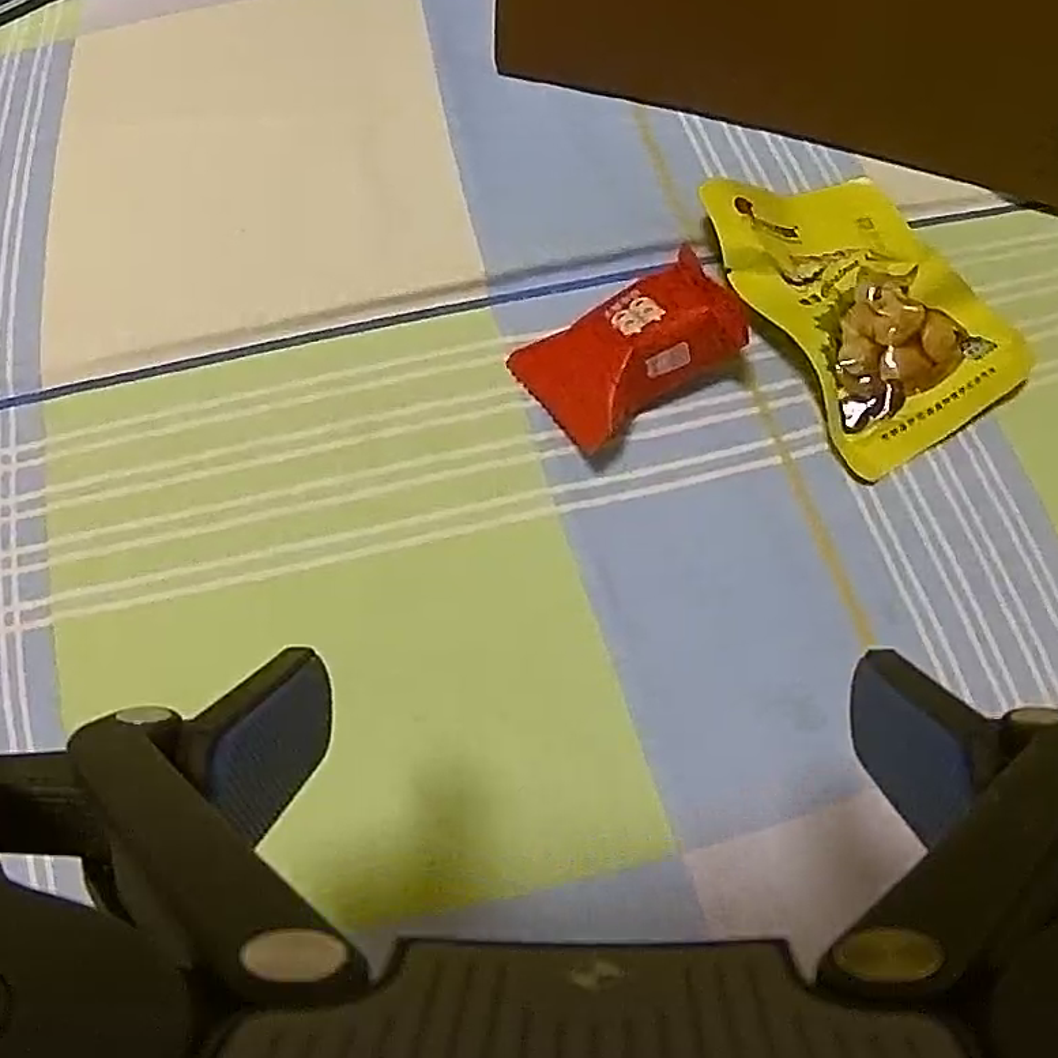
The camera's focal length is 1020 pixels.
[request] How wide should I open the fingers to get around the red snack packet at <629, 361>?
[reply] 3.4 cm
[request] Which is closer: the bench at <290, 563>, the brown box at <945, 44>?
[reply] the bench
[request] What size is the red snack packet at <629, 361> along its longest edge?
[reply] 6.4 cm
[request] how far is the red snack packet at <629, 361> from the bench at <290, 563> in real life
[reply] 10.9 cm
